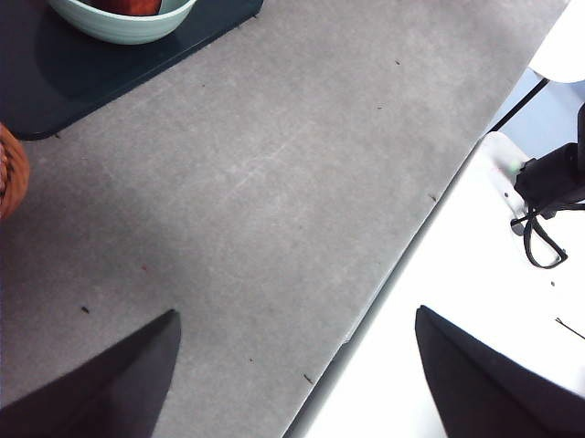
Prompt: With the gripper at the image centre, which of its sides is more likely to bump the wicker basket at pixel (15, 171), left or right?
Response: left

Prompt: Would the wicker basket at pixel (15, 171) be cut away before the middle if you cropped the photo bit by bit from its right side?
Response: no

